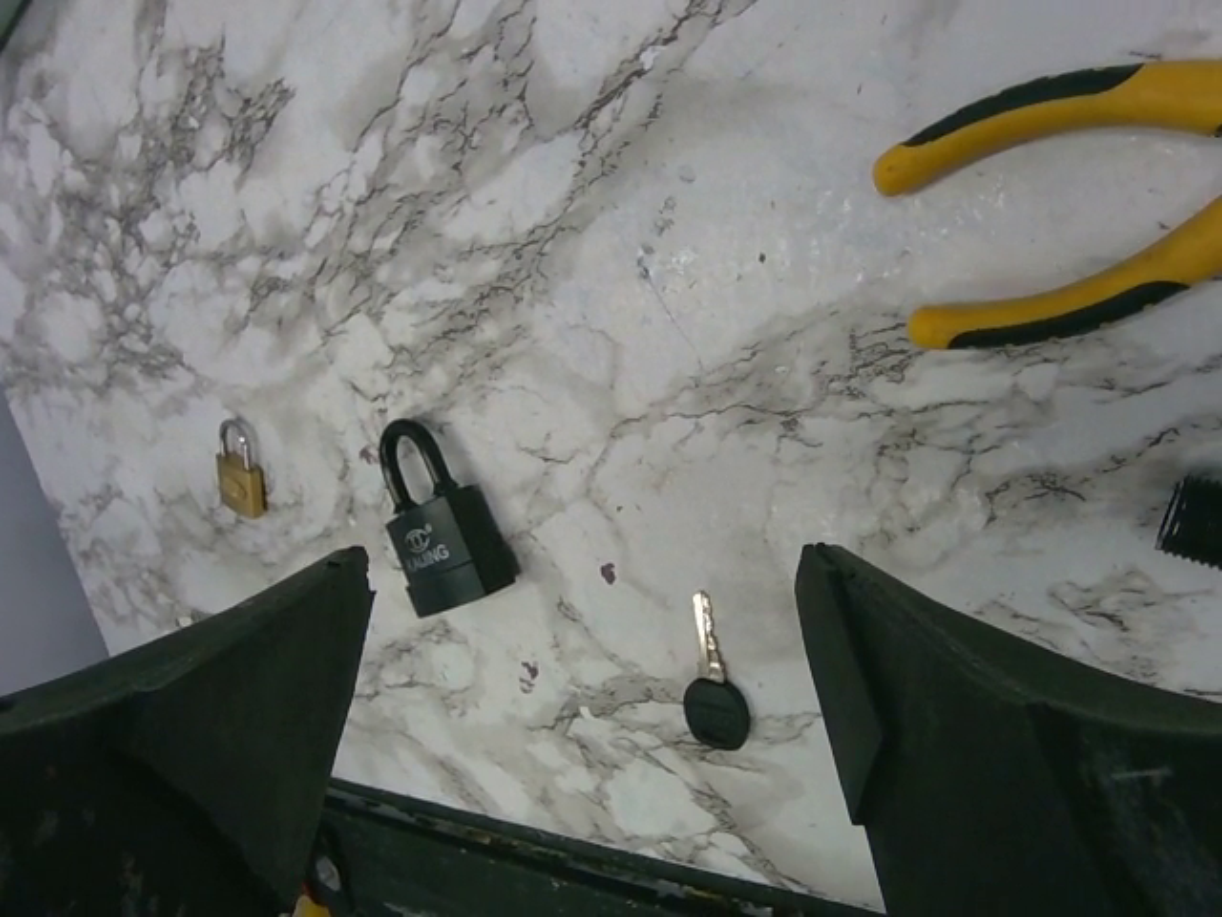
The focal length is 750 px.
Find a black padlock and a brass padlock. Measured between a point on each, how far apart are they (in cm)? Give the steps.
Black padlock: pixel (455, 558), depth ≈ 32.1 cm
Brass padlock: pixel (239, 476), depth ≈ 44.1 cm
Offset in the image plane ≈ 15.8 cm
Depth offset = 44.1 - 32.1 = 12.0 cm
Distance = √(offset in the image plane² + depth offset²) = √(15.8² + 12.0²) = 19.8 cm
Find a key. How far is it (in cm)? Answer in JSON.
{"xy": [715, 705], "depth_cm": 28.9}
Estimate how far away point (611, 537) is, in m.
0.300
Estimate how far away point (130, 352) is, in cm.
50.4
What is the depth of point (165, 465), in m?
0.522
